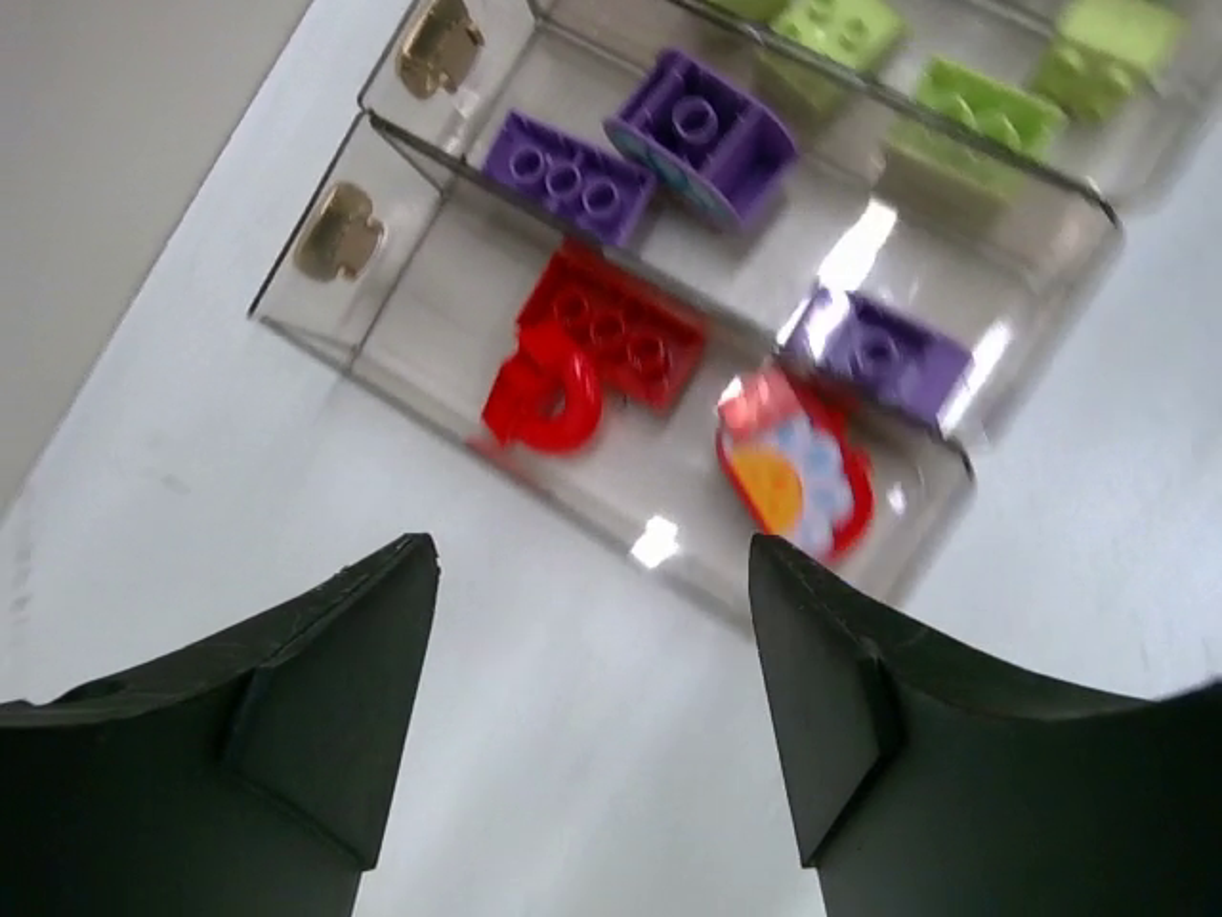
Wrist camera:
Could you tell me how long the purple lego at (711, 138) is in the real world?

About 0.061 m.

I'm curious how wide the purple lego at (711, 138) is.

Around 0.038 m, I'd say.

How far from the camera would you say the green lego brick at (1114, 42) is?

Estimated at 0.231 m.

what depth is the purple lego at (711, 138) at

0.248 m.

